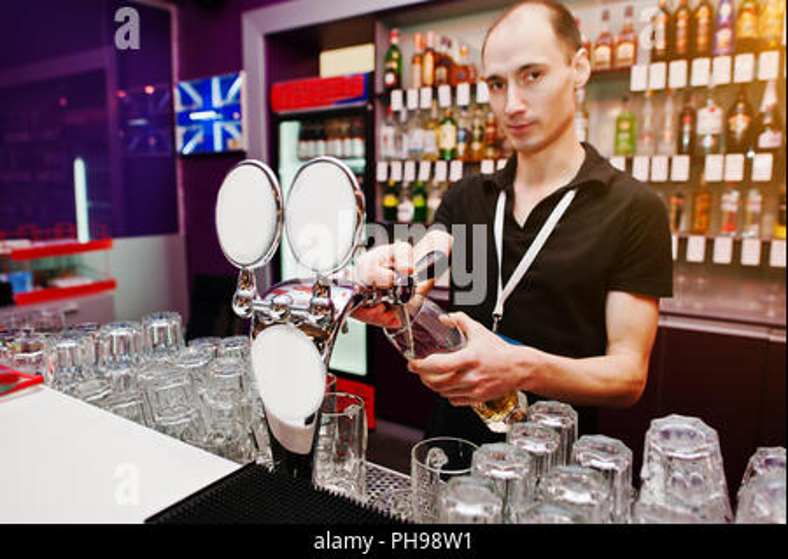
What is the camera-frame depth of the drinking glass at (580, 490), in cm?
63.6
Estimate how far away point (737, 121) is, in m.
2.912
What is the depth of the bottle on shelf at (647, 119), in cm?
323.2
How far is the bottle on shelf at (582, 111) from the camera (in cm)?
324.8
